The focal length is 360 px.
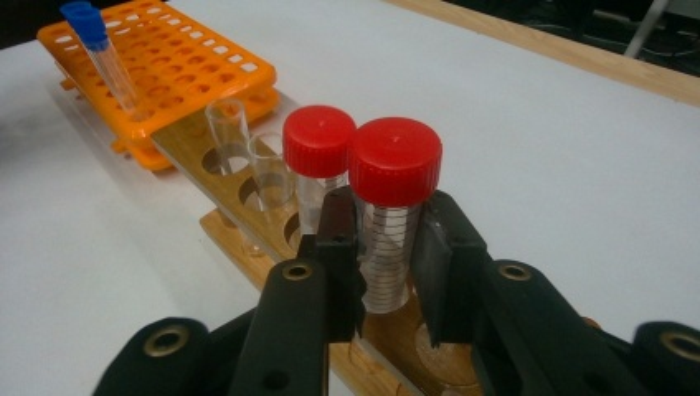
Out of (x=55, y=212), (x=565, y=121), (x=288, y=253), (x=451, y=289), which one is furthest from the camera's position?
(x=565, y=121)

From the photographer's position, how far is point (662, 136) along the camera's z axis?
0.931 ft

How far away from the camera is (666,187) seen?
0.249m

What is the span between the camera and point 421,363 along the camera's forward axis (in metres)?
0.084

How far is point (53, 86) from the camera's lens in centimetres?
37.3

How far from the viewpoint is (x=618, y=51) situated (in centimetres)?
154.5

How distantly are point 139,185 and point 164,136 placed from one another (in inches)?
4.85

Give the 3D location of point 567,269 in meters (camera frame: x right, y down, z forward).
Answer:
(0.130, 0.042, 0.211)

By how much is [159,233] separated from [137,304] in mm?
51

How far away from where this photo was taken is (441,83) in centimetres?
34.6

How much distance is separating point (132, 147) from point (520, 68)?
0.357 metres

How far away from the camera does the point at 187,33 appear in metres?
0.336

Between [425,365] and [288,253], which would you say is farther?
[288,253]

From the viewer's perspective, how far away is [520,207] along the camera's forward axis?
9.58 inches

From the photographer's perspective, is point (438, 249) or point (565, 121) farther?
point (565, 121)

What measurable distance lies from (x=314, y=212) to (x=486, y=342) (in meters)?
0.049

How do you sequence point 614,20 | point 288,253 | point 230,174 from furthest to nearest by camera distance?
point 614,20, point 230,174, point 288,253

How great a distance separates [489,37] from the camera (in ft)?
1.459

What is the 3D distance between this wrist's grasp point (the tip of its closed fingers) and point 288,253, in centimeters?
3.3

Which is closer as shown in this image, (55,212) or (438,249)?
(438,249)

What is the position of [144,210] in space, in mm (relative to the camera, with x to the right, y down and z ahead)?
(-146, 8, 255)

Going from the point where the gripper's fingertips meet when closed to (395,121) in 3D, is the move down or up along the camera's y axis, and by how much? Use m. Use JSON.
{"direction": "up", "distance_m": 0.024}

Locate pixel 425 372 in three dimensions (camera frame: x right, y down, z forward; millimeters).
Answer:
(18, 40, 83)

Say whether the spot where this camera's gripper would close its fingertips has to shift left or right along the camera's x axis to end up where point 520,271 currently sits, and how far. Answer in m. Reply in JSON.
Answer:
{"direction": "right", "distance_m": 0.025}

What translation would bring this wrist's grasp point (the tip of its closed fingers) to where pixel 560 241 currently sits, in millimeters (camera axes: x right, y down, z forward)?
(124, 19, 111)

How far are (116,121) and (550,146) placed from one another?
324 millimetres

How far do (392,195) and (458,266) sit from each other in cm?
2.0
